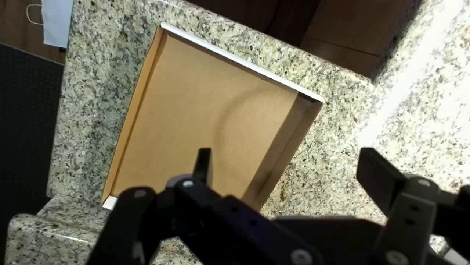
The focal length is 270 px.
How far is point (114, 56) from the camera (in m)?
0.502
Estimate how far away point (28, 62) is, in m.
1.294
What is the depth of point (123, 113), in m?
0.546
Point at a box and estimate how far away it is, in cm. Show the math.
Position in the image: (211, 102)
Opposite edges: (128, 110), (279, 178)
Size in the image = sqrt((279 - 128)^2 + (178 - 110)^2) = 166 px
Actual size ≈ 34.2 cm
Distance = focal length * actual size / size in the image = 270 * 34.2 / 166 = 55.6 cm
